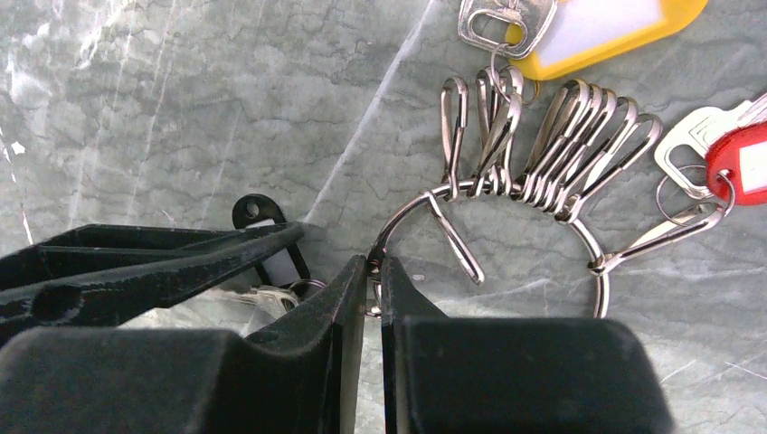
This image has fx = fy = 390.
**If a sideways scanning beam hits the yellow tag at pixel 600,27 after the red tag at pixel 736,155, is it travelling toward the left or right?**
left

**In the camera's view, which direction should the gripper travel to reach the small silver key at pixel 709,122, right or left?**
right

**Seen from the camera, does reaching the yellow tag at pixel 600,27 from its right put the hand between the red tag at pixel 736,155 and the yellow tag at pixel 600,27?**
yes

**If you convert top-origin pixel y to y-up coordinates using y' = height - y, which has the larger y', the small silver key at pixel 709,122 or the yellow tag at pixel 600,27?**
the yellow tag

